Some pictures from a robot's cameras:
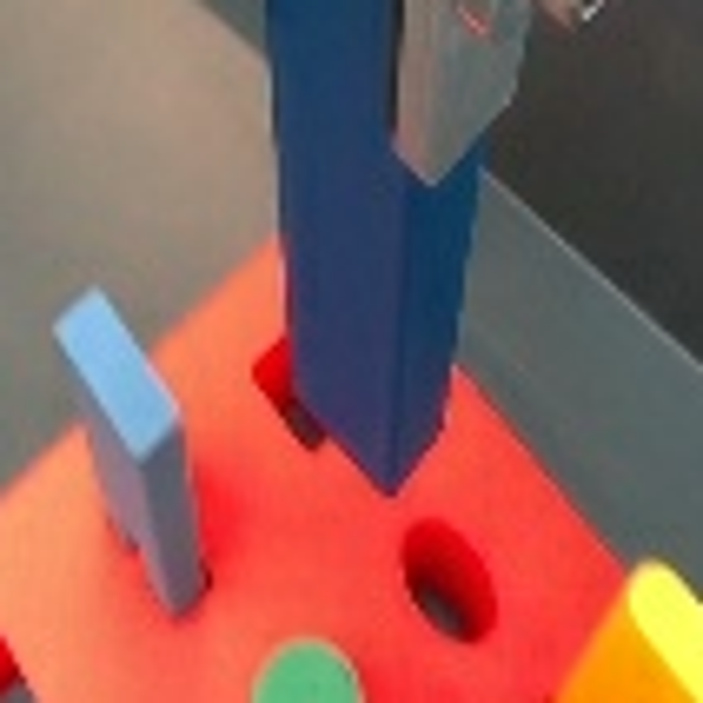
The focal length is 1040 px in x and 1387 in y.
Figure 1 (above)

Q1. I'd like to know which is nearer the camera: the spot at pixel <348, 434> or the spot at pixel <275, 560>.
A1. spot at pixel <348, 434>

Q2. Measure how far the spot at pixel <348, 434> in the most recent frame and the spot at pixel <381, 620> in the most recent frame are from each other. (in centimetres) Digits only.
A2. 13.7

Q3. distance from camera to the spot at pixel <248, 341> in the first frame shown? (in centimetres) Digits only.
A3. 40.0

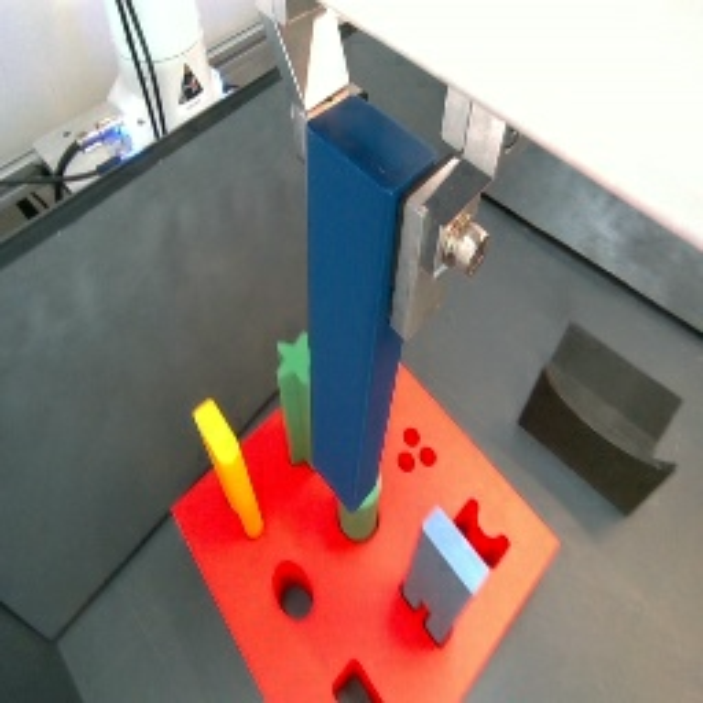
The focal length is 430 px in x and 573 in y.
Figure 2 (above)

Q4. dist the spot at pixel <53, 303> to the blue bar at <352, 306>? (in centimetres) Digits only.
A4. 32.2

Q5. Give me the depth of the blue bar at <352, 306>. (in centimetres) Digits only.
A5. 14.5

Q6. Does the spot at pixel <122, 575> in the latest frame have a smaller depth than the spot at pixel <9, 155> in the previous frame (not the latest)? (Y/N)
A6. Y

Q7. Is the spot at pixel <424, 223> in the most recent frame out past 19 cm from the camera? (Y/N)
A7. N

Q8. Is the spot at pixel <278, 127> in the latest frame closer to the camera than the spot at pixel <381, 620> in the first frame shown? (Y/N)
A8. N

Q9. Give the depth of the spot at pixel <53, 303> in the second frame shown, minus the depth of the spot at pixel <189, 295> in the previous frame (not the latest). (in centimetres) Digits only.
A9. -10.9

